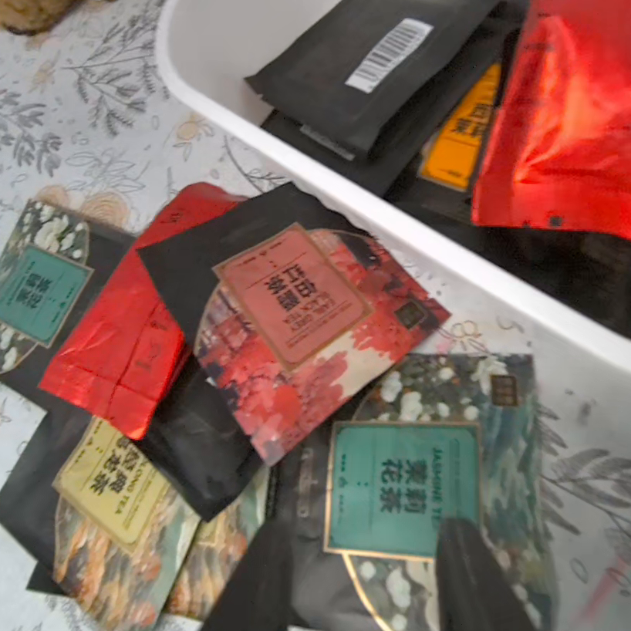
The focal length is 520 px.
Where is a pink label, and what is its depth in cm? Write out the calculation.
Position in the image: (302, 305)
Edges: (251, 320), (331, 262)
Apparent span = sqrt((331 - 251)**2 + (320 - 262)**2) = 99 px
Physical span ~ 3.5 cm
Depth = focal length * physical span / apparent span = 520 * 3.5 / 99 = 18.4 cm
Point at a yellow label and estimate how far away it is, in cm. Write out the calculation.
Position in the image: (450, 160)
Edges: (442, 183), (487, 70)
Apparent span = sqrt((487 - 442)**2 + (183 - 70)**2) = 122 px
Physical span ~ 4.3 cm
Depth = focal length * physical span / apparent span = 520 * 4.3 / 122 = 18.3 cm
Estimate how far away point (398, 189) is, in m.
0.183
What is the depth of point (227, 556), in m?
0.172
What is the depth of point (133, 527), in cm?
18.0
